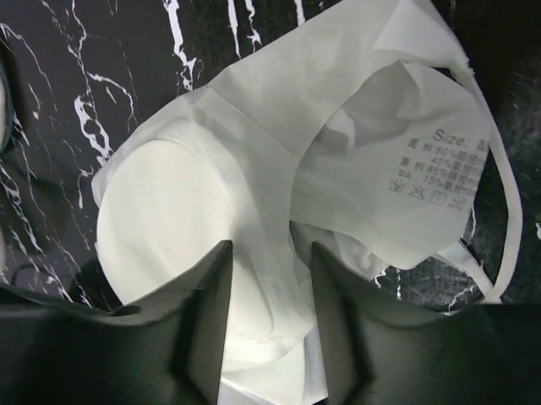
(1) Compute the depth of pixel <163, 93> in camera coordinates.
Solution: The depth of pixel <163, 93> is 191 mm.
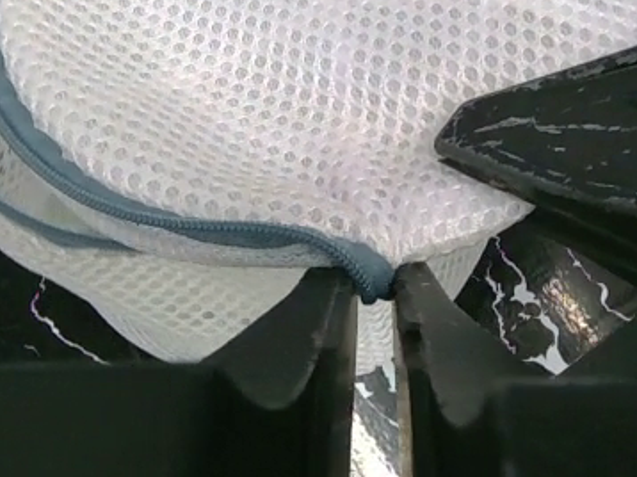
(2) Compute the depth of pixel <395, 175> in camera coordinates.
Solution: The depth of pixel <395, 175> is 137 mm.
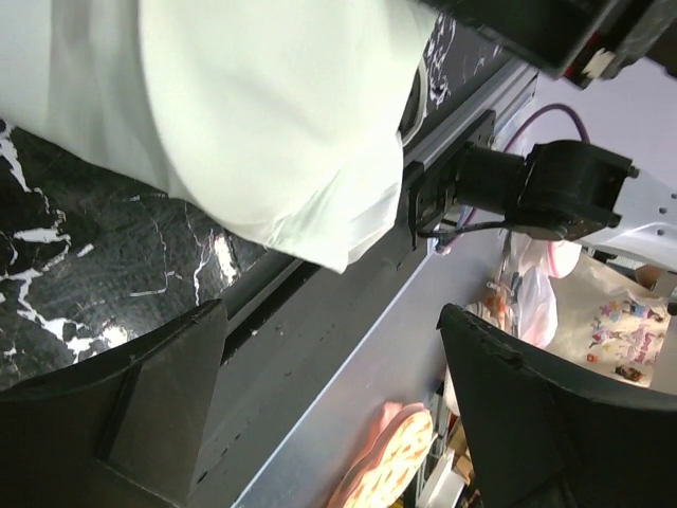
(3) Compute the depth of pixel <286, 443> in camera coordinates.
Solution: The depth of pixel <286, 443> is 330 mm.
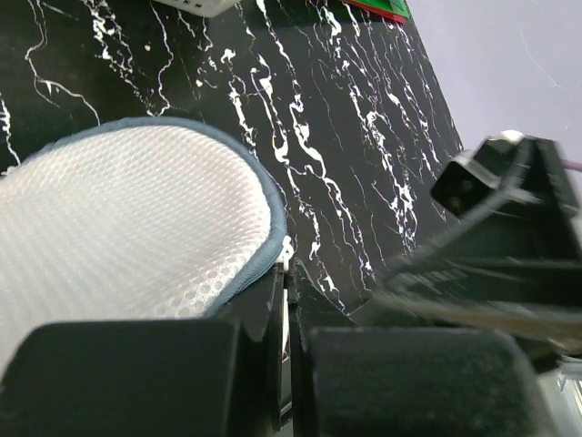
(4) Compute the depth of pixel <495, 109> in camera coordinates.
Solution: The depth of pixel <495, 109> is 650 mm.
